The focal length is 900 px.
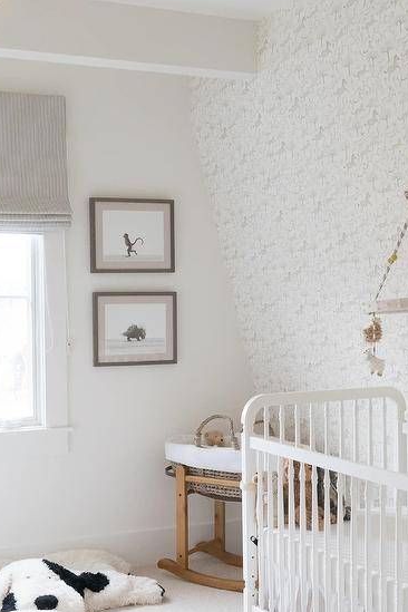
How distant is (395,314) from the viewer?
10.2 ft

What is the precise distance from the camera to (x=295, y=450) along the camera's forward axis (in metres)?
2.65

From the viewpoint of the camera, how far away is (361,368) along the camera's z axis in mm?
3463

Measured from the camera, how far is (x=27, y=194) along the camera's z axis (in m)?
3.84

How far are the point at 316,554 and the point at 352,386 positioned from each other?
1.10 m

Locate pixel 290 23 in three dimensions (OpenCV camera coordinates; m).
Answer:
(0.31, -1.01, 3.26)

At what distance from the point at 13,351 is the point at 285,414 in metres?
1.28

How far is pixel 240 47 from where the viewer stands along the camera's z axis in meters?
3.46

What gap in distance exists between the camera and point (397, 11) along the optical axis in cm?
266

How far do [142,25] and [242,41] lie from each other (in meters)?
0.39

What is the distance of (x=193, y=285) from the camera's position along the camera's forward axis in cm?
424

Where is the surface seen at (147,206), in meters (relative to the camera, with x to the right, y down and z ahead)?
(-0.26, -0.45, 4.11)

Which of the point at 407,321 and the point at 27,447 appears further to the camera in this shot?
the point at 27,447

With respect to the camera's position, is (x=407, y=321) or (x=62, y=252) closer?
(x=407, y=321)

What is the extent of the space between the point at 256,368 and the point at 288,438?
0.37 metres

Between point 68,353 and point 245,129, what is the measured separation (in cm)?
124

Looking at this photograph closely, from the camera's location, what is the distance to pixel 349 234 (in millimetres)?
3258

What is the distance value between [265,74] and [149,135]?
860 millimetres

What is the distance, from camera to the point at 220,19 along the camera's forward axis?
348cm

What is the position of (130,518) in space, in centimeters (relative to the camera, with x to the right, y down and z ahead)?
(-34, 99, 412)
